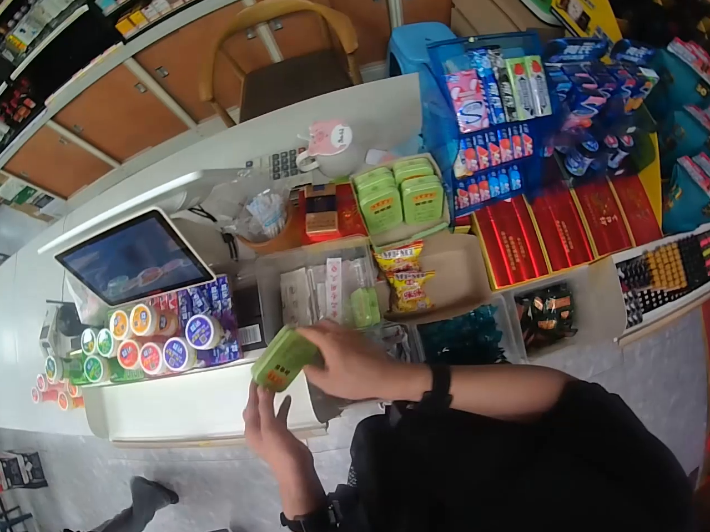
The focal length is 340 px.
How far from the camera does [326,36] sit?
1.24 metres

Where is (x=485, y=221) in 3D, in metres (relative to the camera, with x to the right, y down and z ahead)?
(0.222, -0.077, 0.546)

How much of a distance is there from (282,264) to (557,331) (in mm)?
631

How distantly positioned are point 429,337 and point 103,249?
2.054 feet

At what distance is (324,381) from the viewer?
14.88 inches

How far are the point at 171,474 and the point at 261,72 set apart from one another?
2.17 metres

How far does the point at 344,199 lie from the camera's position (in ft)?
1.90

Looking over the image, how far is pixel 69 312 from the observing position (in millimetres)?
615

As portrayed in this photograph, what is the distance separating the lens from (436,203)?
1.660 ft

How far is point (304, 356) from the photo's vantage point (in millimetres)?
464

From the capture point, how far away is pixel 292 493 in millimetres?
332

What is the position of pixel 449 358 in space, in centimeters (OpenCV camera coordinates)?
(20.8, 19.6, 69.9)

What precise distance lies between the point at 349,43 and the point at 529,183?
0.80m

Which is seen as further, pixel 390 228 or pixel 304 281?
pixel 304 281

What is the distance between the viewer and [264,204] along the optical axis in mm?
492

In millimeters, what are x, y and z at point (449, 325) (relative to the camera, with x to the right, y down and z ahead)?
(200, 122, 689)

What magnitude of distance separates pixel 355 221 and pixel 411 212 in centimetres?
10.2

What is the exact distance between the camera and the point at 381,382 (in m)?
0.35

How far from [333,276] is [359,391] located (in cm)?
28.1
